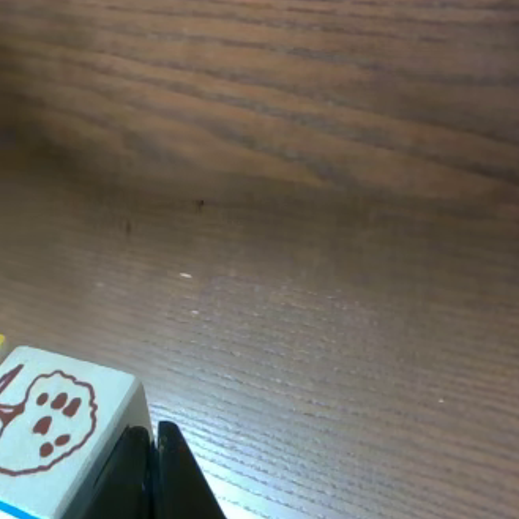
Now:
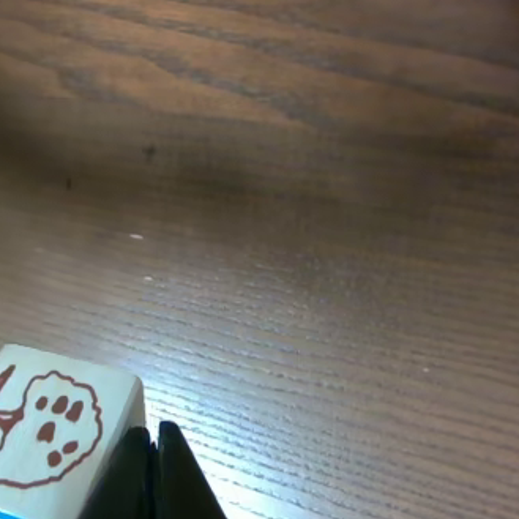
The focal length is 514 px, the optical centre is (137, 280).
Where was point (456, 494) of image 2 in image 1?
[469, 515]
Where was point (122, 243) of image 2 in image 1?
[173, 281]
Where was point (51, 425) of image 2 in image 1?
moved
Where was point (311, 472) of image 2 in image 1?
[337, 490]
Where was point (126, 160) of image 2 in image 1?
[179, 209]
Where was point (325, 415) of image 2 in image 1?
[350, 439]
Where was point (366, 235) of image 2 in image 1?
[388, 281]
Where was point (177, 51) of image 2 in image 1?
[226, 120]
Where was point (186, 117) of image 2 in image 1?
[233, 175]
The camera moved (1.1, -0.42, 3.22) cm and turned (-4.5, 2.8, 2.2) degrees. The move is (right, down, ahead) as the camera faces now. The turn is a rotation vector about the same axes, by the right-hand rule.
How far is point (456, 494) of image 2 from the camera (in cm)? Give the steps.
Match in image 1: (469, 515)
Lens distortion: too large to triangulate
Depth ~ 17.4 cm
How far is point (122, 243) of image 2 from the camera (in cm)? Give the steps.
Match in image 1: (173, 281)
Lens distortion: small
Corrected for the turn = (173, 281) rotated by (4.5, -2.8, -2.2) degrees = (147, 240)
Disparity in x = 147 - 122 = 25 px
Pixels from centre = 147 - 137 = 10 px
Depth = (focal length * move right - pixels from centre * move ahead) / disparity = (514 * 1.1 - 10 * 3.22) / 25 = (565.4 - 32.2) / 25 = 533.2 / 25 = 21.3 cm
